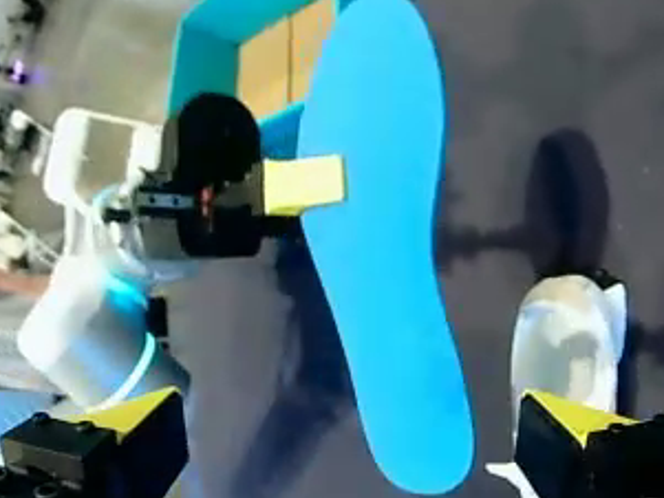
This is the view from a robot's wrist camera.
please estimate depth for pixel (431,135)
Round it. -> Estimated at 19 cm.
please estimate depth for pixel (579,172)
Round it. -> Estimated at 40 cm.
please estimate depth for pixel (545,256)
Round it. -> Estimated at 42 cm.
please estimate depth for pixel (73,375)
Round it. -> Estimated at 35 cm.
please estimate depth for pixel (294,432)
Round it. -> Estimated at 63 cm.
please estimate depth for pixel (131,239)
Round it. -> Estimated at 34 cm.
